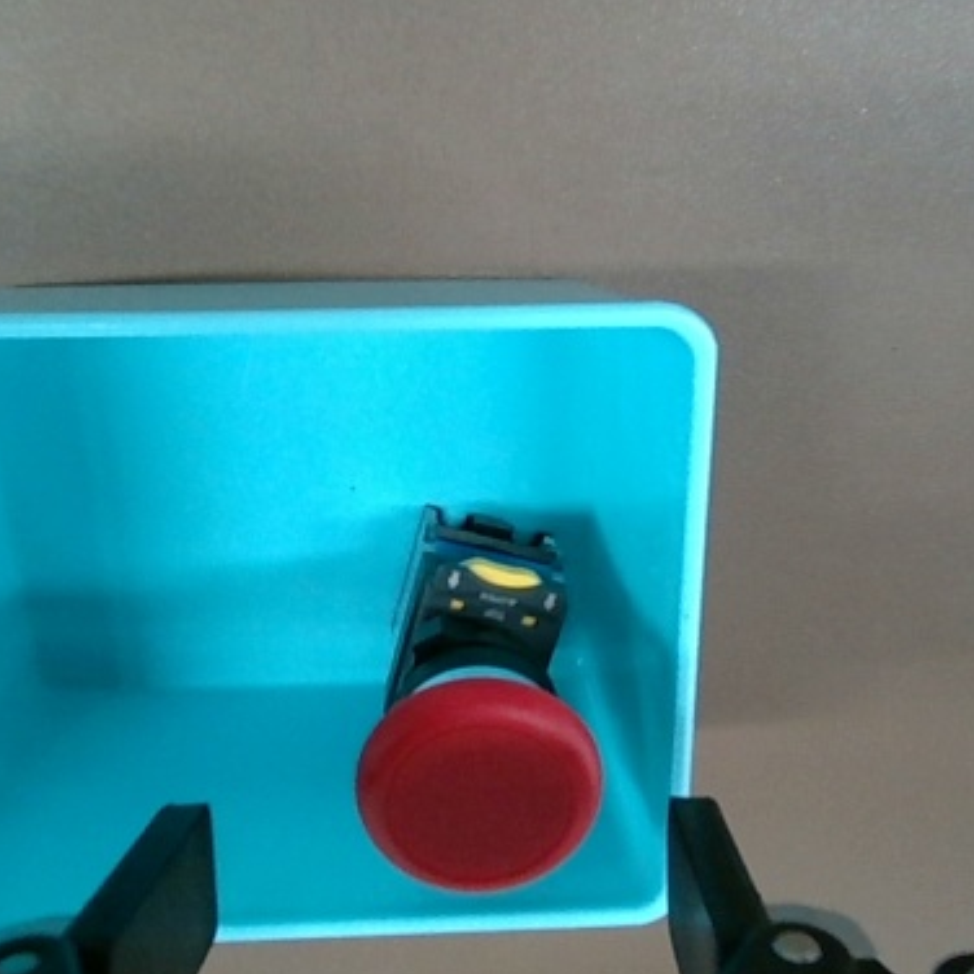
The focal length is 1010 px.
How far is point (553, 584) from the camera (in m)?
0.19
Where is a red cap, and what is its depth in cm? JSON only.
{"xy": [477, 768], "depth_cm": 15.0}
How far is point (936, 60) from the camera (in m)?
0.20
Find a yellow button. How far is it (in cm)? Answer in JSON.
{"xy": [501, 573], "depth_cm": 18.1}
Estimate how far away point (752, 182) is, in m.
0.20
